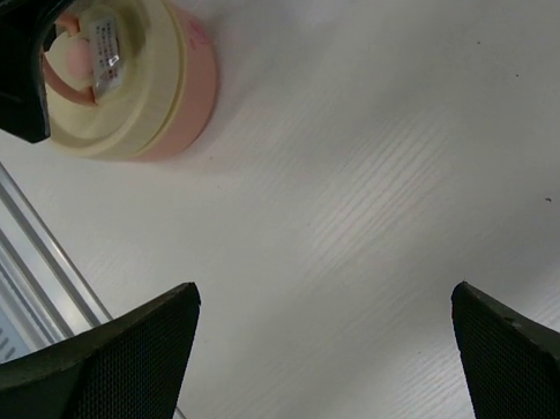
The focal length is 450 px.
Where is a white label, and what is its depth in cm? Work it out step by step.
Location: (104, 30)
Endpoints: (102, 19), (109, 89)
Size in the image = sqrt((109 - 102)^2 + (89 - 19)^2) = 70 px
Real size: about 4.1 cm
Depth = focal length * real size / size in the image = 450 * 4.1 / 70 = 26.4 cm
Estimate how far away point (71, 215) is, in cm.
37.0
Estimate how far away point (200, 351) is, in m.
0.34
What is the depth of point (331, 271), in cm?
29.6
